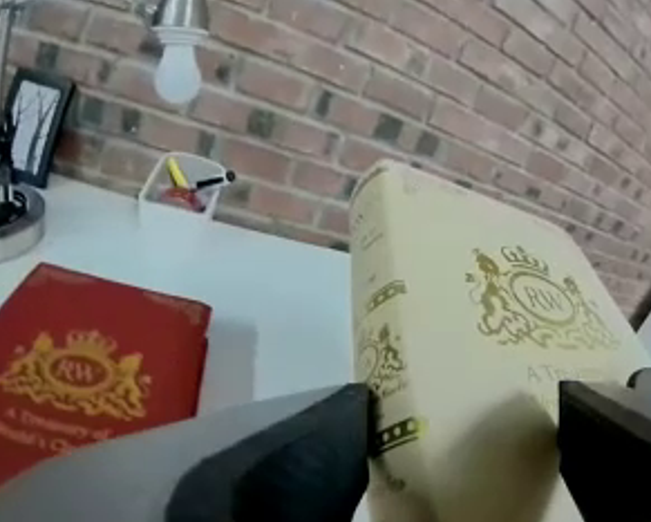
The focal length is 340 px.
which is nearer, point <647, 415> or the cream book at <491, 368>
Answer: point <647, 415>
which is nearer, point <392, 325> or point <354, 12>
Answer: point <392, 325>
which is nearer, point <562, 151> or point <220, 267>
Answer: point <220, 267>
